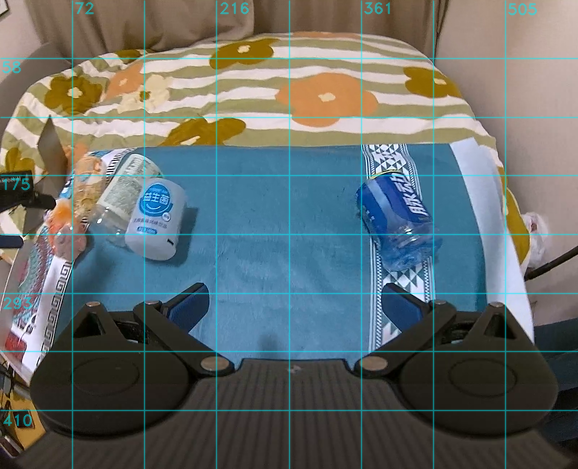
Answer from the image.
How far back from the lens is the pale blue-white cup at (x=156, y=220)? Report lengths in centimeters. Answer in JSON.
{"estimate_cm": 25.0}

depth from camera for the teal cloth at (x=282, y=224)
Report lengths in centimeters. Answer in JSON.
{"estimate_cm": 30.1}

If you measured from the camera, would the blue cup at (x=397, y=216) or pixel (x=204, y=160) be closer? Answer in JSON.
{"estimate": "blue cup at (x=397, y=216)"}

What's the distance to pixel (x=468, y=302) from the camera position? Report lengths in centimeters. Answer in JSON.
{"estimate_cm": 23.4}

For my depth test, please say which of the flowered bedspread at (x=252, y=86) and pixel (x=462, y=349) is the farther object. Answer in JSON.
{"estimate": "flowered bedspread at (x=252, y=86)"}

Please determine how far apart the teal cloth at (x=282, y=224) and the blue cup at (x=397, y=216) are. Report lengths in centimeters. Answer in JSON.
{"estimate_cm": 12.8}

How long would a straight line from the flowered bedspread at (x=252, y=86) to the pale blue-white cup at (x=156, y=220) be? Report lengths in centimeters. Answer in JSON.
{"estimate_cm": 67.7}

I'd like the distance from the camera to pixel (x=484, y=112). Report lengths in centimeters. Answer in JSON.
{"estimate_cm": 75.1}

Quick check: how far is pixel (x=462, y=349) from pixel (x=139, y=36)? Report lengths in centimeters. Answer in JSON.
{"estimate_cm": 175.9}

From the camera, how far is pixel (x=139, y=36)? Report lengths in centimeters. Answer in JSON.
{"estimate_cm": 107.9}

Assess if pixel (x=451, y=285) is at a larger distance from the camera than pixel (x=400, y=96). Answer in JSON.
{"estimate": false}

